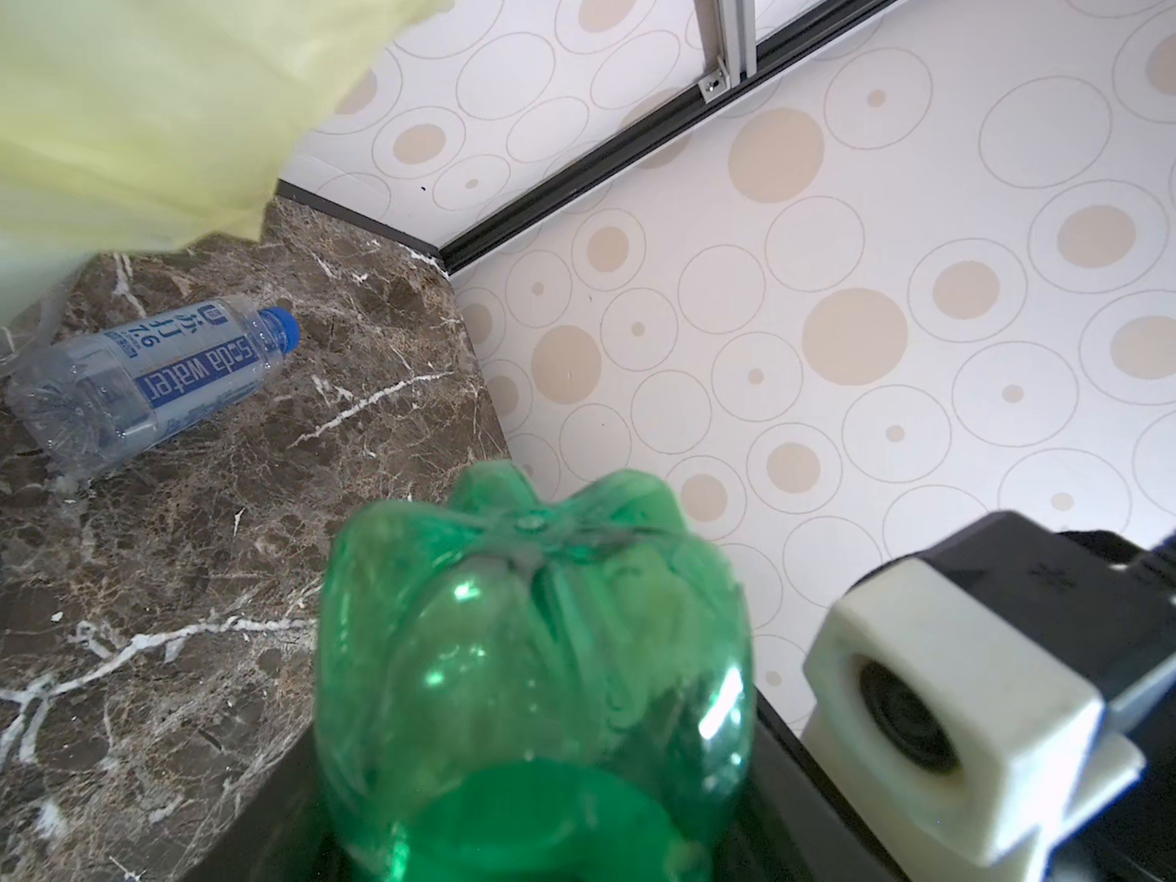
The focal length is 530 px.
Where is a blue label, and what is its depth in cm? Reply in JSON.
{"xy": [202, 368], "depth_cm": 29.0}
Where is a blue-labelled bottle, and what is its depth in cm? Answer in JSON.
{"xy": [108, 392], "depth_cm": 24.6}
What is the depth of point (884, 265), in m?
0.594
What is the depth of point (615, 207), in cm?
71.1
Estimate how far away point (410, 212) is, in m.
0.670
